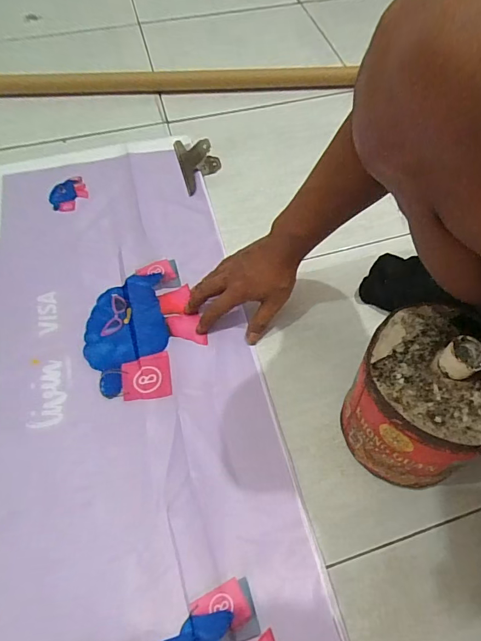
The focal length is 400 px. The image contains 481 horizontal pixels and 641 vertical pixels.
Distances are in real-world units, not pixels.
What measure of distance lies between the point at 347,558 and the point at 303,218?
0.368m

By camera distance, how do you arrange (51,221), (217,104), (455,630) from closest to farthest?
1. (455,630)
2. (51,221)
3. (217,104)

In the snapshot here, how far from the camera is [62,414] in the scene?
0.499 m

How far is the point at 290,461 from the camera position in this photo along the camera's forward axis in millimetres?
442

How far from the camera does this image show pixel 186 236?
2.133ft

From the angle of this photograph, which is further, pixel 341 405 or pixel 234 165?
pixel 234 165

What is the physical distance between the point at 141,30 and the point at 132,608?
3.703 feet

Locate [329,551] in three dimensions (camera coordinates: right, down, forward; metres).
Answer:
(0.095, 0.245, 0.387)

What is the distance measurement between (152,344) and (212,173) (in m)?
0.344

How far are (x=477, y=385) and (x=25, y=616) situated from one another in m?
0.469

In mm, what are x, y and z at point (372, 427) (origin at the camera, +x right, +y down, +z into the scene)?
(127, 102, 353)

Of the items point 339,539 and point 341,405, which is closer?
point 339,539

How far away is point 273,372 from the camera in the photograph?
50.5cm

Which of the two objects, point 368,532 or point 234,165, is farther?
point 234,165

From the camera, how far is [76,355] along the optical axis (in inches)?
21.43

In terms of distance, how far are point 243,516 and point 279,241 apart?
1.009 ft

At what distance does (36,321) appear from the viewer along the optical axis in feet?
1.870

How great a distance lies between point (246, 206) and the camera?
666 mm

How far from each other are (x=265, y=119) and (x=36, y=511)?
0.735 m

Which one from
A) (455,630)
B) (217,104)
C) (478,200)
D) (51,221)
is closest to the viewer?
(478,200)

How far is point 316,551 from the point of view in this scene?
15.11 inches

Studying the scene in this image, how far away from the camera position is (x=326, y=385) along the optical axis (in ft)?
1.594

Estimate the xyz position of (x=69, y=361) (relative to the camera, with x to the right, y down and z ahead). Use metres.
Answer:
(-0.208, 0.056, 0.540)
